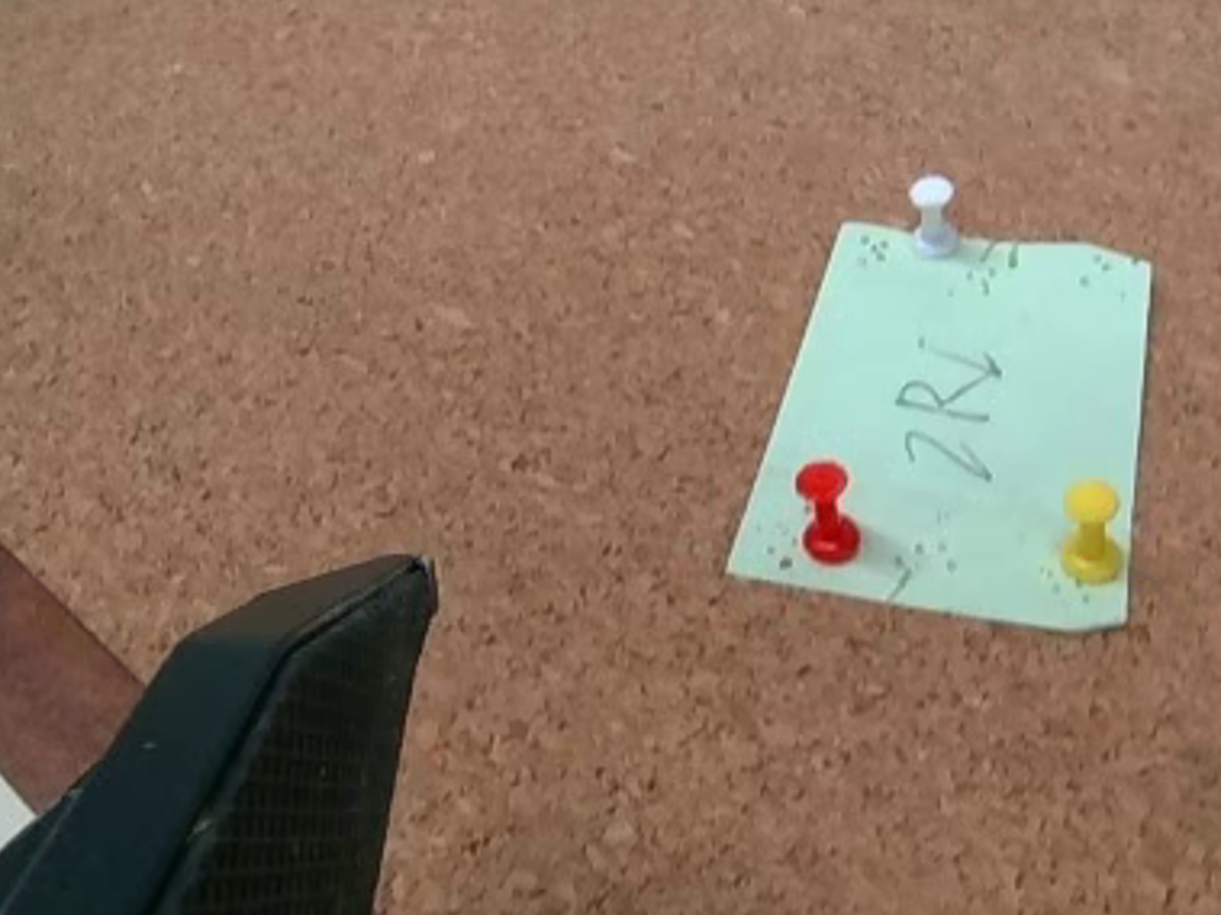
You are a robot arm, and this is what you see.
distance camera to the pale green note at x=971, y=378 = 187 millimetres.
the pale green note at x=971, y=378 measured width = 50 millimetres.
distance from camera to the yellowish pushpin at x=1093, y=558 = 161 millimetres.
